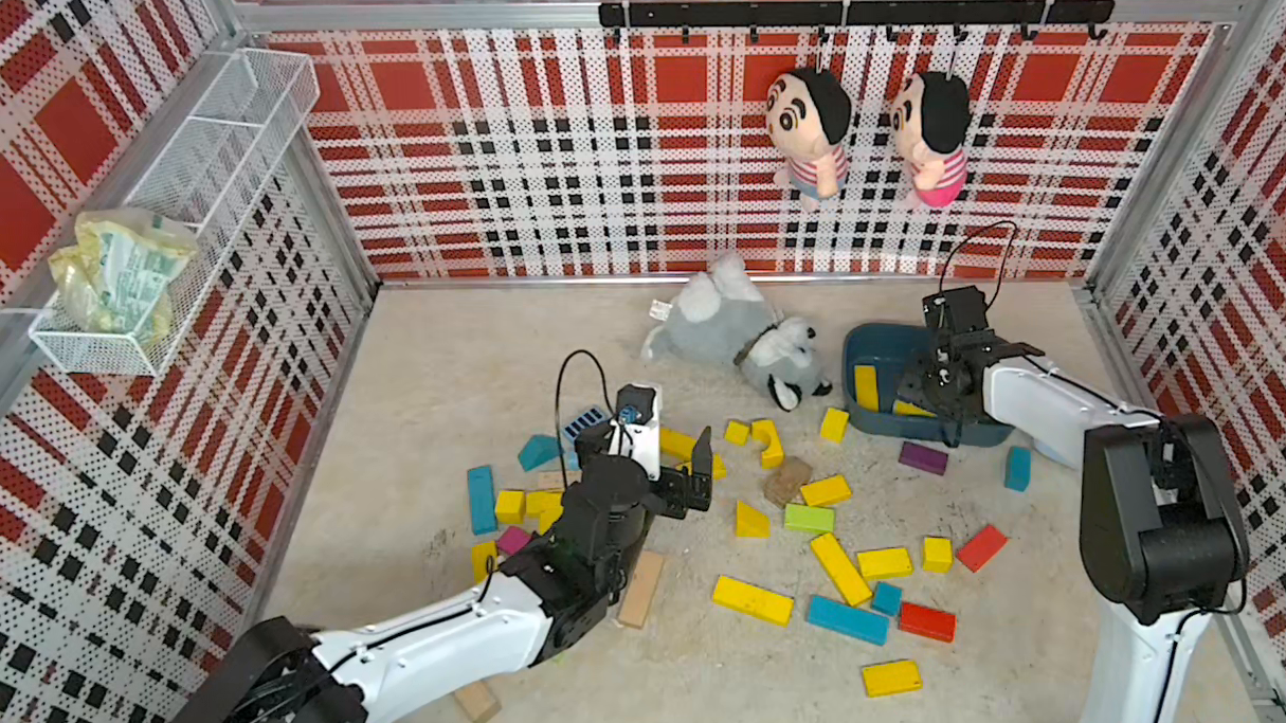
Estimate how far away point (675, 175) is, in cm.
113.9
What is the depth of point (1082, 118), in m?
1.059
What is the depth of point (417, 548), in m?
0.953
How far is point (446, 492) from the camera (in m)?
0.988
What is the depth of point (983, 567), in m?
0.933
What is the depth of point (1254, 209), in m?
0.937
